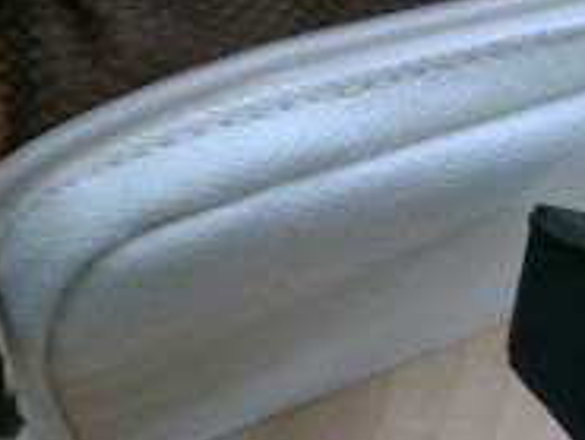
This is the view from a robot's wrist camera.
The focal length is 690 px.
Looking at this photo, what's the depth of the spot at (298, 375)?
15.1 centimeters.
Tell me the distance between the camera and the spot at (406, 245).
10.9 centimeters.
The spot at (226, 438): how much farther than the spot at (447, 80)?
5.8 centimeters.
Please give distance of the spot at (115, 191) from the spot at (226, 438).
9.2 centimeters.
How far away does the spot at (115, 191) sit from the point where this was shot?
8.2 centimeters.
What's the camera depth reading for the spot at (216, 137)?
8.5 centimeters.
